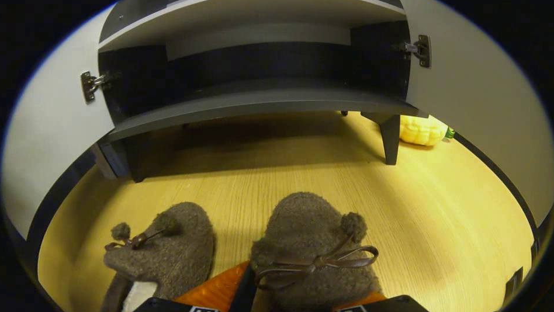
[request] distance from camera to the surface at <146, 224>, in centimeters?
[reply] 19.7
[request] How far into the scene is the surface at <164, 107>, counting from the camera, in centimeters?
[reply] 26.0
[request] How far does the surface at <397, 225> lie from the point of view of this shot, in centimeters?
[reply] 17.2
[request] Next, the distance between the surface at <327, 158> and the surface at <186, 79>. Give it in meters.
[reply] 0.455
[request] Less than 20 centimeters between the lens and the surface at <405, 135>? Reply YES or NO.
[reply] NO
